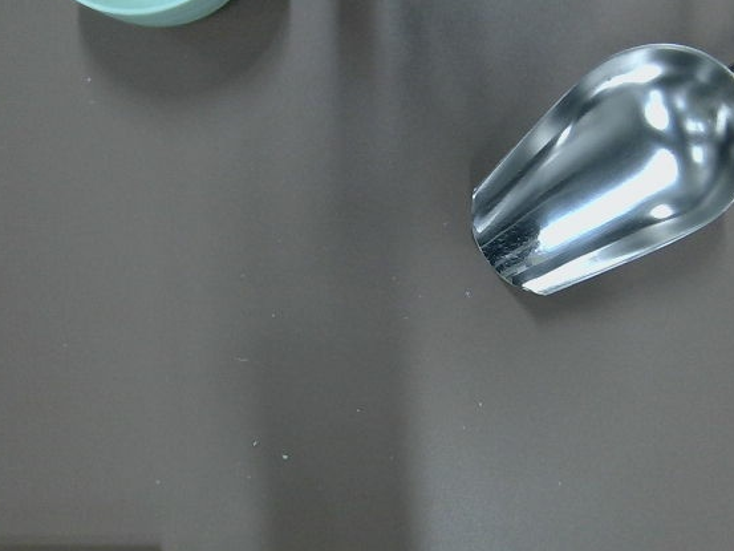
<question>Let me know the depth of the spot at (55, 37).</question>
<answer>approx. 15.7 in</answer>
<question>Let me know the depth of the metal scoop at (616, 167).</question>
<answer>approx. 12.6 in</answer>
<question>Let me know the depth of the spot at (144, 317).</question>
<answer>approx. 15.0 in</answer>
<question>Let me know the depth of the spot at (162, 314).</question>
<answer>approx. 14.9 in</answer>
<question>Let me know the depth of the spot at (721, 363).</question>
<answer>approx. 13.1 in</answer>
